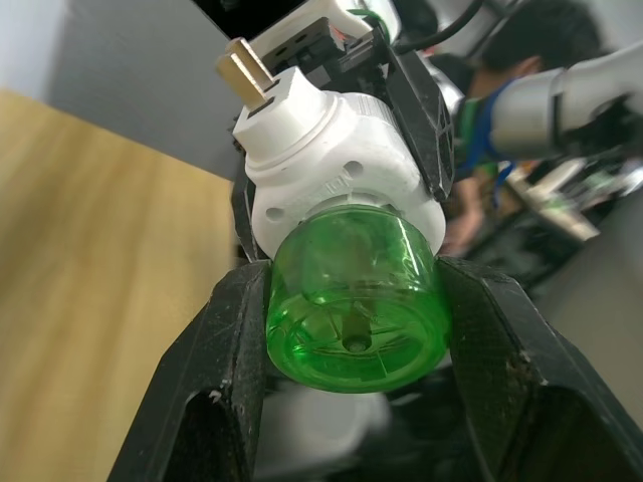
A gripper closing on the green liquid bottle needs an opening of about 3.9cm.
